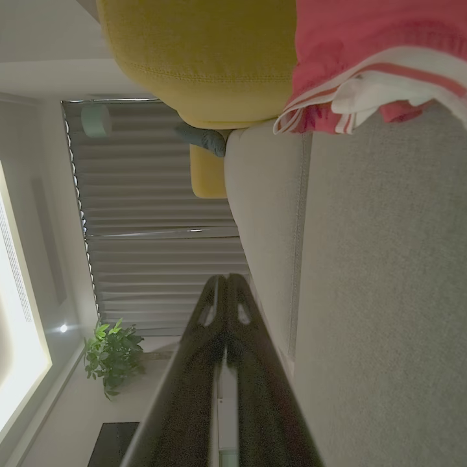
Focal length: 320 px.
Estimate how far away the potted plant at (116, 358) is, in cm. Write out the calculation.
Real span ≈ 71.9 cm
Opposite edges: (94, 331), (132, 377)
Span in pixels = √((132 - 94)² + (377 - 331)²) = 60 px
Depth = focal length × real span / span in pixels = 320 × 71.9 / 60 = 383.5 cm
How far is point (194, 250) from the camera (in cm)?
403.7
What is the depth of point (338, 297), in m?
0.286
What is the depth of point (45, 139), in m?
3.481
